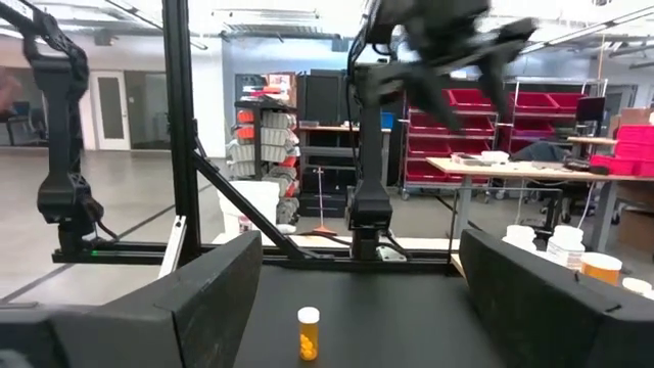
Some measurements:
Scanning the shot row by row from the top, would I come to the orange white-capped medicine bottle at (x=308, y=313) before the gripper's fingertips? No.
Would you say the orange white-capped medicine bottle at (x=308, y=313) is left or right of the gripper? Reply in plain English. The orange white-capped medicine bottle at (x=308, y=313) is positioned to the gripper's left.
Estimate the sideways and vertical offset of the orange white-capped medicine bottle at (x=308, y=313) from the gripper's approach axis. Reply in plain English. The sideways and vertical offset from the gripper's axis to the orange white-capped medicine bottle at (x=308, y=313) is 3.6 centimetres to the left and 24.3 centimetres down.
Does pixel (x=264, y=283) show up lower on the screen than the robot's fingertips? Yes.
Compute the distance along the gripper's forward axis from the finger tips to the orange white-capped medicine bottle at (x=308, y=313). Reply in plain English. Only counting the approach direction, the orange white-capped medicine bottle at (x=308, y=313) is forward of the fingertip plane by 23.8 centimetres.
